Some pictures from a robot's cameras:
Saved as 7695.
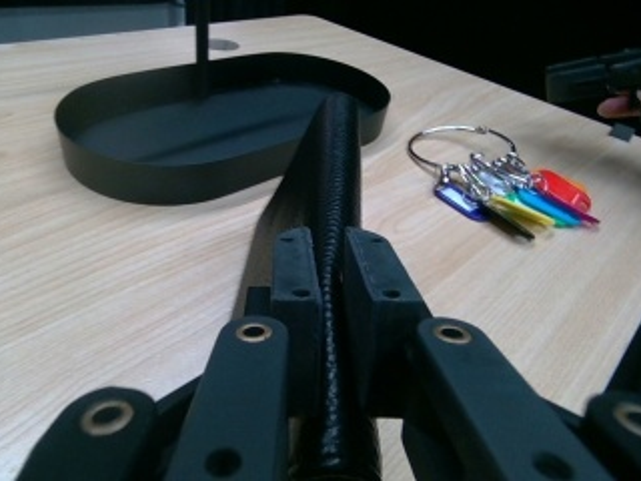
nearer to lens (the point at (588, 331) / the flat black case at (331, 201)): The flat black case at (331, 201)
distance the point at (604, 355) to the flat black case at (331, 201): 19 centimetres
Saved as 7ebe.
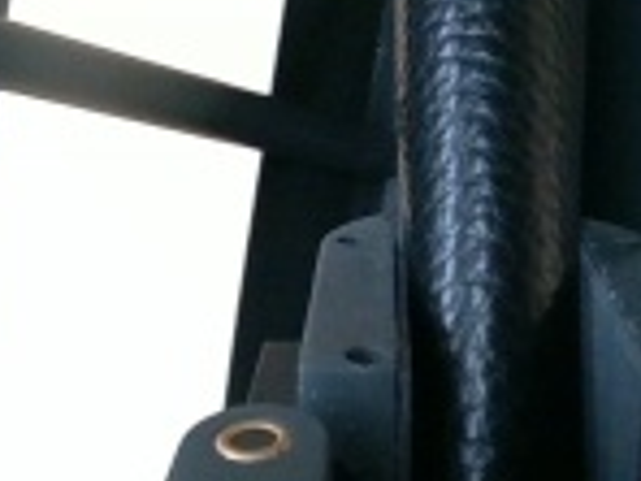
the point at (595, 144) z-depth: 19 centimetres
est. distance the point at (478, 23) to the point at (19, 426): 30 centimetres
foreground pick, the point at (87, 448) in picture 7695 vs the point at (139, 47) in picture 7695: The point at (87, 448) in picture 7695
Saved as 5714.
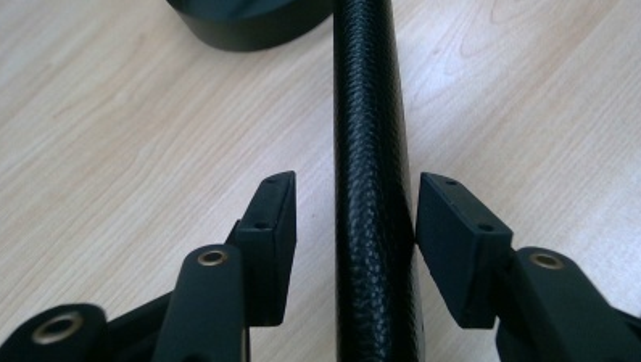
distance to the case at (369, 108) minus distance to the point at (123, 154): -14 centimetres
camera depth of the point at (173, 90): 26 centimetres
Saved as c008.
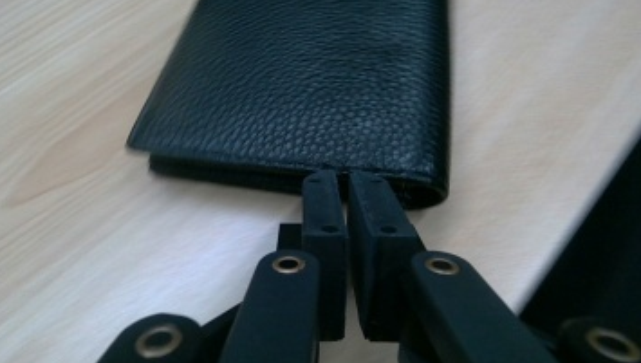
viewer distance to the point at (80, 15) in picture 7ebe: 35 centimetres
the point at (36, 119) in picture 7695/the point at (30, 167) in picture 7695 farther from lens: The point at (36, 119) in picture 7695
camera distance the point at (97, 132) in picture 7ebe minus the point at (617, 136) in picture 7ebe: 14 centimetres
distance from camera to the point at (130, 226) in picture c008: 12 centimetres
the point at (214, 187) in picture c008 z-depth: 13 centimetres
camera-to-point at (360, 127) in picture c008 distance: 10 centimetres
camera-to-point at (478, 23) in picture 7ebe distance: 10 centimetres
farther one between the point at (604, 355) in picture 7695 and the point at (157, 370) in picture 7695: The point at (604, 355) in picture 7695
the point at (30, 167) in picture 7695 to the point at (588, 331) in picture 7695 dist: 36 centimetres
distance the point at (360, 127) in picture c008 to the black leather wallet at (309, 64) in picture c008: 3 centimetres
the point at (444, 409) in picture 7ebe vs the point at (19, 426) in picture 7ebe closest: The point at (444, 409) in picture 7ebe
